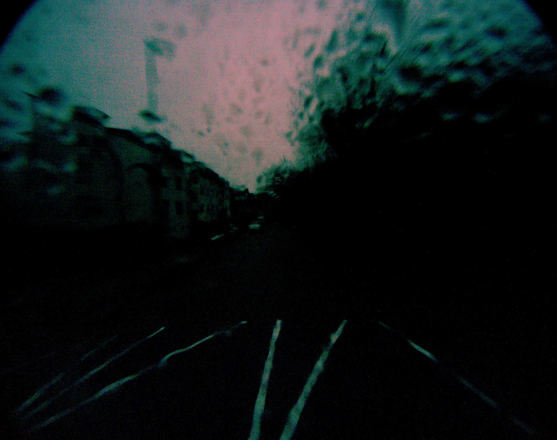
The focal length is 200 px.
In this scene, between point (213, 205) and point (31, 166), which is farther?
point (213, 205)

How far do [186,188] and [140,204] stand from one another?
671cm

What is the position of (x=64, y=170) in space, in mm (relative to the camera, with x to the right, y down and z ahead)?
(-17056, -4119, 15505)

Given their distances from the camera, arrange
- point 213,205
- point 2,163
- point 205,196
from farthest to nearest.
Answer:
1. point 213,205
2. point 205,196
3. point 2,163

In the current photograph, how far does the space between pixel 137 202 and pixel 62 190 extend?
5038mm

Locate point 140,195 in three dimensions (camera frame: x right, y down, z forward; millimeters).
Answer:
(-12319, -2386, 17314)

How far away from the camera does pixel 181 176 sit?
72.7ft

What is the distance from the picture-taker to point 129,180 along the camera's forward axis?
17194 millimetres

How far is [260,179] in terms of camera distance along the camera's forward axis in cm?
7449

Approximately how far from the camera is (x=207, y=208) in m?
31.2

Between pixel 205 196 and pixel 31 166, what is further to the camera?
pixel 205 196

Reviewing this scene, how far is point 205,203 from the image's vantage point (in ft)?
99.4

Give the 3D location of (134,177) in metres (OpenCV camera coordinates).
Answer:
(-12.76, -3.91, 17.19)

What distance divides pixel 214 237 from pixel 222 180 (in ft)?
89.3

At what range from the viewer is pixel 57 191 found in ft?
51.1

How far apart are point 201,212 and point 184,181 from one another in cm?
633

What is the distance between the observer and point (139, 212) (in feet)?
57.1

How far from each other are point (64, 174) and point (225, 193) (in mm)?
28621

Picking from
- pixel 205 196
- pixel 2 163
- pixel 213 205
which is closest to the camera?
pixel 2 163

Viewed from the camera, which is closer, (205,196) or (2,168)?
(2,168)

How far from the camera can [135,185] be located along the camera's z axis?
17.2 metres

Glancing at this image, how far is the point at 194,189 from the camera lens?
26120 millimetres

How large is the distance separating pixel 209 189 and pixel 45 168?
60.1 ft
